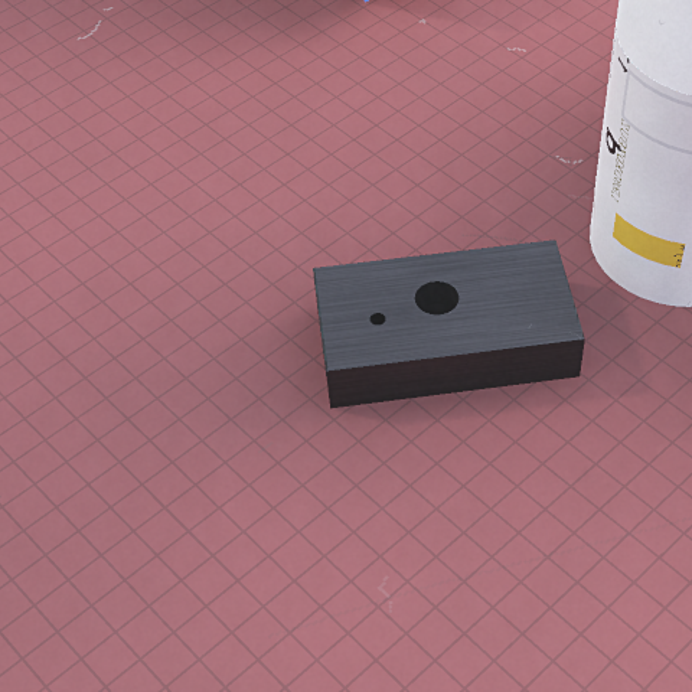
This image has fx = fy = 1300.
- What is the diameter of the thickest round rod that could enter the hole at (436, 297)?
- 11 mm.
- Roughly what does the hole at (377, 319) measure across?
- 4 mm.
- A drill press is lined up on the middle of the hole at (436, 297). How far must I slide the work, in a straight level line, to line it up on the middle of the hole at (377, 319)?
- 16 mm.
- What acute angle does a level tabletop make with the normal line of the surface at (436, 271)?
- 90 degrees.
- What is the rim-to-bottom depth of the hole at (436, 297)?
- 9 mm.
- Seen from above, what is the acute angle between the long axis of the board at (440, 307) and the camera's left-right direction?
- 6 degrees.
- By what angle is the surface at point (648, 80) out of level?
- 89 degrees.
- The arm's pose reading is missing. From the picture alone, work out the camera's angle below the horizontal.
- 51 degrees.
